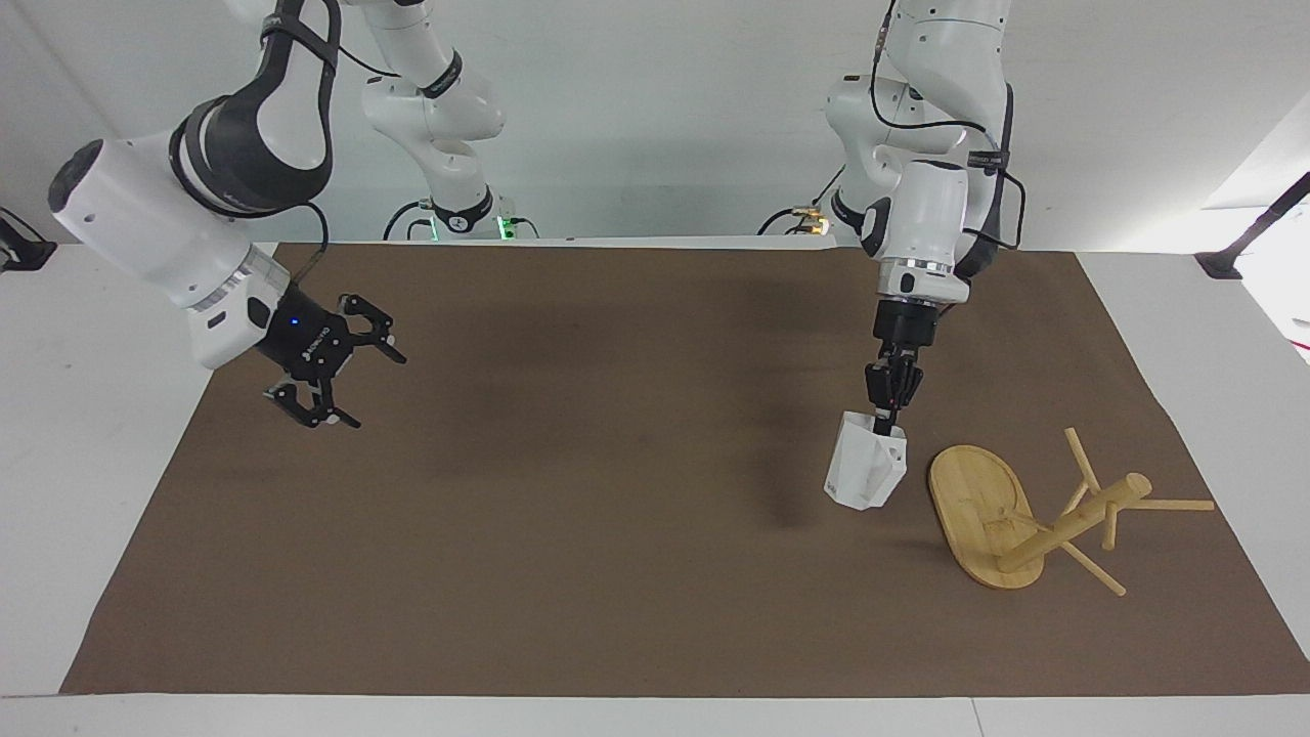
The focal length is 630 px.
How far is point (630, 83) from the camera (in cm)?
161.8
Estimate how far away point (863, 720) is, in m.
0.773
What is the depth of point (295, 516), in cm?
91.1
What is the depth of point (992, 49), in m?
0.774
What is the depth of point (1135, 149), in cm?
184.6
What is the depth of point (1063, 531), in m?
0.745
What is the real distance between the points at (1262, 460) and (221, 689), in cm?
154.1
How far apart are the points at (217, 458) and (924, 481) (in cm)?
107.9
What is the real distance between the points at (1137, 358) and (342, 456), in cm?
134.8
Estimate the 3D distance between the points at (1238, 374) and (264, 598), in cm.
159.8
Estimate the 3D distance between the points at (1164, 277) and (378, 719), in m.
1.543
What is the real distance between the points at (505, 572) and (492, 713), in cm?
17.2
